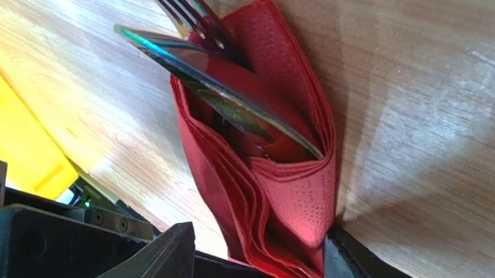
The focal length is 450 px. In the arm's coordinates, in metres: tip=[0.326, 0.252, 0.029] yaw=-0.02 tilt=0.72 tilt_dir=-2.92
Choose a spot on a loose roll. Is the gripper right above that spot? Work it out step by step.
Loose roll: pixel (281, 180)
Spot straight below the gripper: (258, 230)
Error right in the image ≈ 0.005 m
Error up in the image ≈ 0.034 m
Image right, in the arm's axes = (cos(yaw), sin(yaw)) = (cos(-0.02), sin(-0.02)) = (1.000, -0.020)
Image up, in the arm's axes = (-sin(yaw), cos(yaw)) = (0.020, 1.000)
Move = error right × image right + error up × image up = 0.005 × (1.000, -0.020) + 0.034 × (0.020, 1.000) = (0.006, 0.034) m
New position = tip + move = (0.326, 0.252) + (0.006, 0.034) = (0.332, 0.286) m
Length of the move = √(0.006² + 0.034²) = 0.035 m
Lined up (within 0.02 m)? 0.035 ≥ 0.02, so no
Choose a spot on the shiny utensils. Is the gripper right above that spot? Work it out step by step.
Shiny utensils: pixel (208, 86)
Spot straight below the gripper: (258, 230)
Error right in the image ≈ -0.012 m
Error up in the image ≈ 0.063 m
Image right, in the arm's axes = (cos(yaw), sin(yaw)) = (cos(-0.02), sin(-0.02)) = (1.000, -0.020)
Image up, in the arm's axes = (-sin(yaw), cos(yaw)) = (0.020, 1.000)
Move = error right × image right + error up × image up = -0.012 × (1.000, -0.020) + 0.063 × (0.020, 1.000) = (-0.011, 0.063) m
New position = tip + move = (0.326, 0.252) + (-0.011, 0.063) = (0.315, 0.315) m
Length of the move = √((-0.011)² + 0.063²) = 0.064 m
Lined up (within 0.02 m)? 0.064 ≥ 0.02, so no
